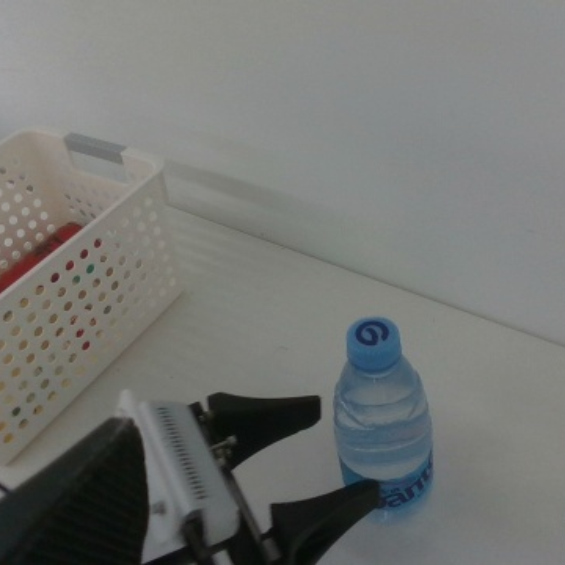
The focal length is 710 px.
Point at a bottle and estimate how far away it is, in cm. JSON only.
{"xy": [380, 402], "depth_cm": 41.5}
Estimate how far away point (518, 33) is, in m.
0.426
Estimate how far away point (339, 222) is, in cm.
63.8
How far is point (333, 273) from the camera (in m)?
0.680
